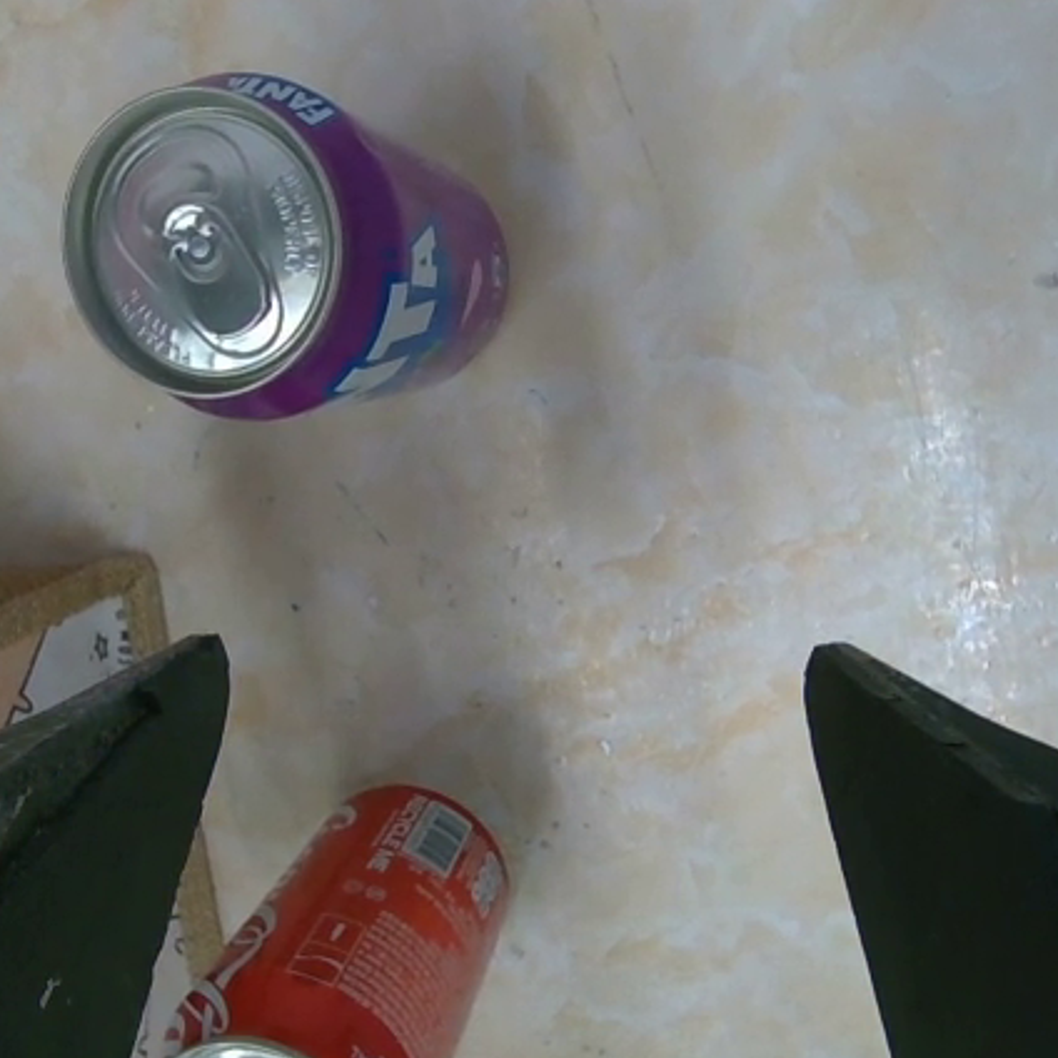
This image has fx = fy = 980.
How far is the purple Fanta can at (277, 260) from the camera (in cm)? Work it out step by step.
Actual size ≈ 5.9 cm
Edges: (193, 403), (359, 124)
Size in the image = sqrt((359 - 193)^2 + (403 - 124)^2) = 325 px
Depth = focal length * actual size / size in the image = 980 * 5.9 / 325 = 17.8 cm
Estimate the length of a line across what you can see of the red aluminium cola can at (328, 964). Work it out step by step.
Actual size ≈ 6.3 cm
Edges: (238, 931), (467, 1016)
Size in the image = sqrt((467 - 238)^2 + (1016 - 931)^2) = 244 px
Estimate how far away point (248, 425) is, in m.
0.302
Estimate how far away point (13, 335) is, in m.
0.311
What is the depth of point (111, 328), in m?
0.182
